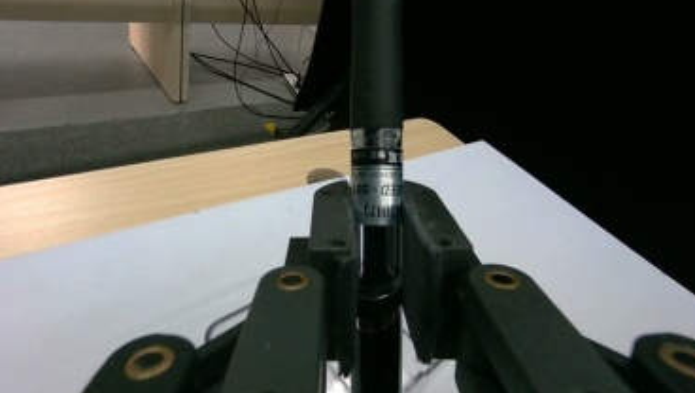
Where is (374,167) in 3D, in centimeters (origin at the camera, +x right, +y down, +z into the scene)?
(0.6, -0.7, 9.8)

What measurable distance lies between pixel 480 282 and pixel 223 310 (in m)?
0.233

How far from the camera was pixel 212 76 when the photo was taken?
6.434 feet

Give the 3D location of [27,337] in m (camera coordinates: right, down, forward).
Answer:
(-0.179, 0.079, 0.224)

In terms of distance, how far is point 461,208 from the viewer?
1.414ft

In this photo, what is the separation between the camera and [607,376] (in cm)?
5.0

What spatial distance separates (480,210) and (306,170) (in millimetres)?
191

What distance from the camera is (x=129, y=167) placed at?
378mm

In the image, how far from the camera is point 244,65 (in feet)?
6.945

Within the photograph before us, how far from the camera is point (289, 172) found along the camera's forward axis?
17.22 inches

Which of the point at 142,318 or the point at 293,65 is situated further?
the point at 293,65

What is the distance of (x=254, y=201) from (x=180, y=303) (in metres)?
0.116

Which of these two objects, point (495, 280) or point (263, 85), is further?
point (263, 85)

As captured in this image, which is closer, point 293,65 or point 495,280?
point 495,280

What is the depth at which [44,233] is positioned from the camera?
30.1cm

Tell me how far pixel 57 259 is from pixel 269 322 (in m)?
0.272

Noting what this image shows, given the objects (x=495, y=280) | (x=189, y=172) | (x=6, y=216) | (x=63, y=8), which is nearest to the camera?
(x=495, y=280)

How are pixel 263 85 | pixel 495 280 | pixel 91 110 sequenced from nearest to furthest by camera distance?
1. pixel 495 280
2. pixel 91 110
3. pixel 263 85

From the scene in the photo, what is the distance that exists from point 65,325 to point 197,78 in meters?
1.875

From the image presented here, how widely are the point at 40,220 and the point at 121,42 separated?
6.736 ft

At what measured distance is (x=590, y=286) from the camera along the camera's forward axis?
1.281 feet

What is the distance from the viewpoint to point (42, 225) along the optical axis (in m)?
0.304

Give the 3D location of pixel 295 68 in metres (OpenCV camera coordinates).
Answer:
(-0.284, -0.697, 2.208)
